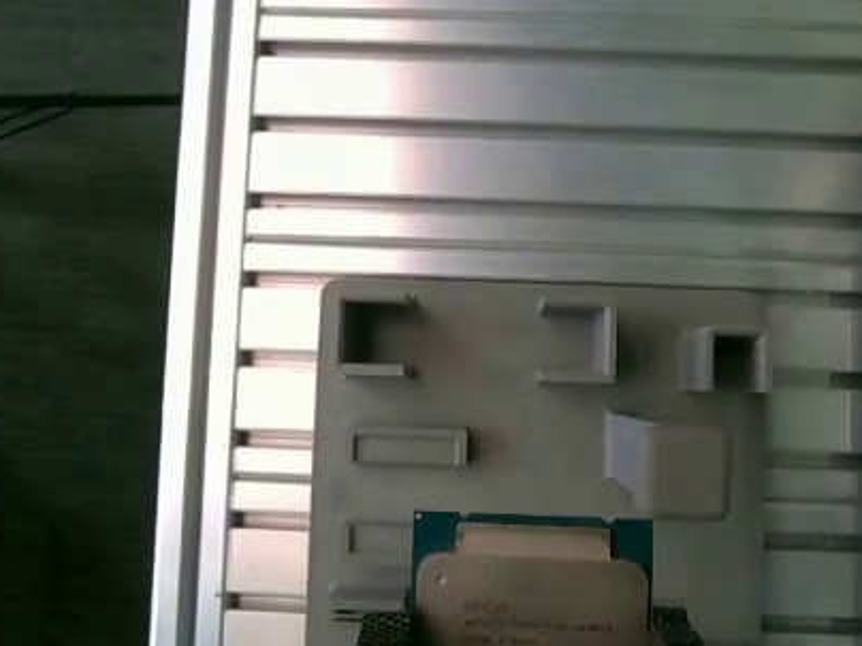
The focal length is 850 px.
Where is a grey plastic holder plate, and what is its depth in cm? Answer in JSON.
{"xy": [493, 397], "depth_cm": 41.2}
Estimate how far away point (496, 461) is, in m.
0.41
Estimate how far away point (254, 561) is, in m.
0.42
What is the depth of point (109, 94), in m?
1.23
